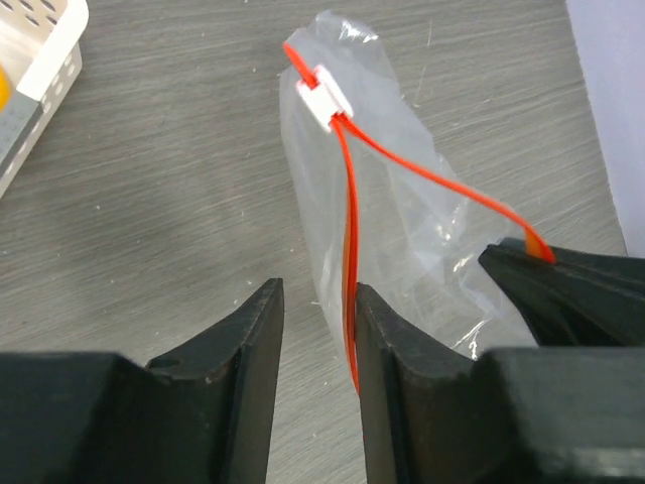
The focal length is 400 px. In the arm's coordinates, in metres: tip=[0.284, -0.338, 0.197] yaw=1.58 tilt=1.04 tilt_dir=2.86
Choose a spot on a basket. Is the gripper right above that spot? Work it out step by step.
Basket: at (50, 63)
Going straight down, the gripper lands at: (220, 282)
Offset right in the image ≈ -0.106 m
Offset up in the image ≈ 0.110 m
Image right, in the arm's axes = (cos(yaw), sin(yaw)) = (cos(1.58), sin(1.58)) = (-0.009, 1.000)
Image up, in the arm's axes = (-sin(yaw), cos(yaw)) = (-1.000, -0.009)
Move = offset right × image right + offset up × image up = -0.106 × (-0.009, 1.000) + 0.110 × (-1.000, -0.009) = (-0.109, -0.107) m
Target = tip + move = (0.284, -0.338) + (-0.109, -0.107) = (0.175, -0.445) m
Length of the move = √((-0.109)² + (-0.107)²) = 0.153 m
Lined up (within 0.02 m)? 0.153 ≥ 0.02, so no
